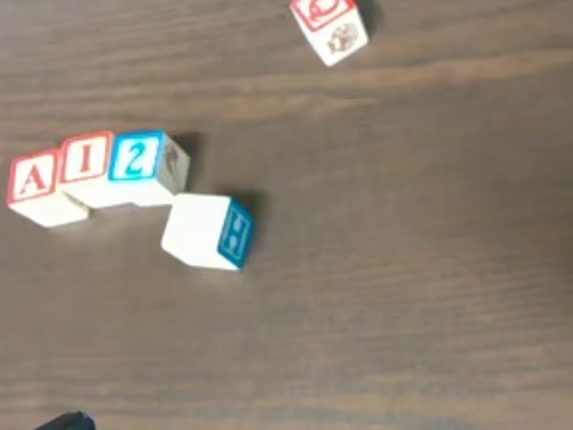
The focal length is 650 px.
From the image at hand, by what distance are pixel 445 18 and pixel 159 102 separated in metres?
0.181

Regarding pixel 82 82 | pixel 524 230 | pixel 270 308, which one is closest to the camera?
pixel 524 230

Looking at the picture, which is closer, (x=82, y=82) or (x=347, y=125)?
(x=347, y=125)

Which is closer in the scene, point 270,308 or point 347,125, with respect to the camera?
point 270,308

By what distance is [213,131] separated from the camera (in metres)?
0.394

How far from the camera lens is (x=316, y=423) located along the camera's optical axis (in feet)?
0.993

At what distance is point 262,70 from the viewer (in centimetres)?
40.0

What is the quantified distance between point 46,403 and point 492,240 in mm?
246

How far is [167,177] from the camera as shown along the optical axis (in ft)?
1.215

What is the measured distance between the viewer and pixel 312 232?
0.343 metres

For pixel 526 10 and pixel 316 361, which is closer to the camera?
pixel 316 361

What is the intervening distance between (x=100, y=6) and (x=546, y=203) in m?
0.333

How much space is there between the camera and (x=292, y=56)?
0.397 metres

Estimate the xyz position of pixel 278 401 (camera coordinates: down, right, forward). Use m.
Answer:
(0.090, -0.003, 0.314)

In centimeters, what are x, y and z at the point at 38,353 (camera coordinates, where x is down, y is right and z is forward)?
(7.5, -13.0, 37.4)

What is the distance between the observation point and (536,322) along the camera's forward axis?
0.282m

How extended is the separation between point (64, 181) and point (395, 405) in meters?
0.216

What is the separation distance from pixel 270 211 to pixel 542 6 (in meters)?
0.193

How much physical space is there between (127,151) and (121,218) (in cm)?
4.4

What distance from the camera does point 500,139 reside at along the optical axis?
1.069ft

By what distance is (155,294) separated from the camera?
363mm

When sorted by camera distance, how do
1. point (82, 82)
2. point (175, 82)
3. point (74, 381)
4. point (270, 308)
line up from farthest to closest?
point (82, 82)
point (175, 82)
point (74, 381)
point (270, 308)

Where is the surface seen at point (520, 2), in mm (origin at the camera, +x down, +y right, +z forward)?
(-123, 134, 355)
